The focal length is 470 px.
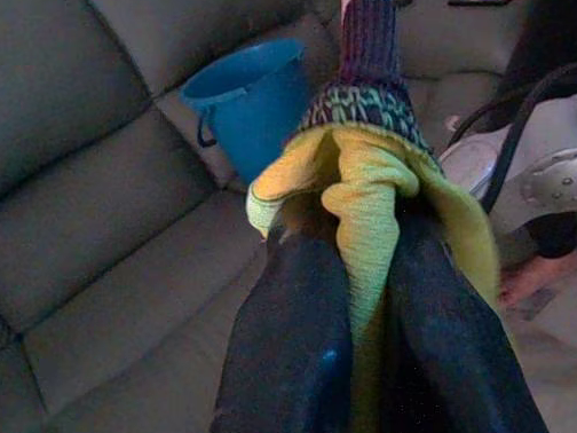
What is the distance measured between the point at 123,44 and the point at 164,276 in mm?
527

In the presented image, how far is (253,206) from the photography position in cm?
9.3

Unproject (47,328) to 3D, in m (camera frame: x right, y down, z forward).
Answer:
(-0.464, 0.215, 0.931)

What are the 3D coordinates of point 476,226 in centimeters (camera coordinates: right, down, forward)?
(3.6, 0.2, 8.7)

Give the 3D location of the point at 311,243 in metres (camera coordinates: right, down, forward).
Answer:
(0.004, 0.004, 0.071)

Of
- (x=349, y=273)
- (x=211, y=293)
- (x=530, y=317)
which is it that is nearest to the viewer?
(x=349, y=273)

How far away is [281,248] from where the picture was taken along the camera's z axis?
0.073 metres

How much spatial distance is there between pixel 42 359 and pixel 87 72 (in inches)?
22.44

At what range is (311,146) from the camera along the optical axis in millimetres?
79

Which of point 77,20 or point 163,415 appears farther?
point 77,20

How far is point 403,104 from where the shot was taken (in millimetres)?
79

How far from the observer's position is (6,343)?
0.936 m

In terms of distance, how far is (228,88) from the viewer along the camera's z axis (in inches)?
40.58

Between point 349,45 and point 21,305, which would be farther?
point 21,305

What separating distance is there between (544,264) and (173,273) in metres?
0.841

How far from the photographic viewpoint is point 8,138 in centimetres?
92.3

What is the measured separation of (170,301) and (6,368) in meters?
0.326

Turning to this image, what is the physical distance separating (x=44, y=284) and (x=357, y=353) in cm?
102.0

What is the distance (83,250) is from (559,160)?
925 millimetres

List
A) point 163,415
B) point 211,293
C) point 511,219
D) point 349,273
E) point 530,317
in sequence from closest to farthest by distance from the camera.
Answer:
point 349,273 → point 511,219 → point 163,415 → point 211,293 → point 530,317

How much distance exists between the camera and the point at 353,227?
0.228 ft

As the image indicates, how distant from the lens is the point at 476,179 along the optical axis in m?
0.263

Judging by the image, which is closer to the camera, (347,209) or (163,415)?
(347,209)
